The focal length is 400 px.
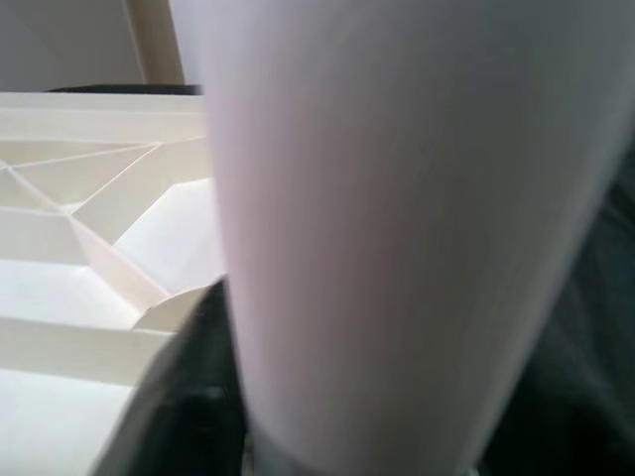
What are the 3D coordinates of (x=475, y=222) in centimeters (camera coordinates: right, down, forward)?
(2.2, -0.1, 5.5)

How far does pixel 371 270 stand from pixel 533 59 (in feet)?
0.111

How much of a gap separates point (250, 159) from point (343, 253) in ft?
0.065

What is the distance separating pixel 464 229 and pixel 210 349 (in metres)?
0.042

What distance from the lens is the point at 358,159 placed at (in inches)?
2.09

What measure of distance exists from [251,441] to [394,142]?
0.052m

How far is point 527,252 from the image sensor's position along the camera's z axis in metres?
0.063

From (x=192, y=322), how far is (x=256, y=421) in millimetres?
19

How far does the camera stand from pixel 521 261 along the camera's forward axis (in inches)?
2.46

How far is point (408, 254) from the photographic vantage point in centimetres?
5.6

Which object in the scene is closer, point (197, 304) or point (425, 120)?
point (425, 120)

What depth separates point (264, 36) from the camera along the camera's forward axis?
0.055 meters

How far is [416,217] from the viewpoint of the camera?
0.178ft

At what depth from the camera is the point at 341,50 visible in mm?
51

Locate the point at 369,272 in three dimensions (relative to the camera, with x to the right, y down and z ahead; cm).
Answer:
(0.7, 0.6, 5.8)

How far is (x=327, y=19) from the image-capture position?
0.164ft

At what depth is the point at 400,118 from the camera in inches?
1.99

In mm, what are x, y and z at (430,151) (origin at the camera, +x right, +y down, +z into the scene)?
(14, -10, 51)
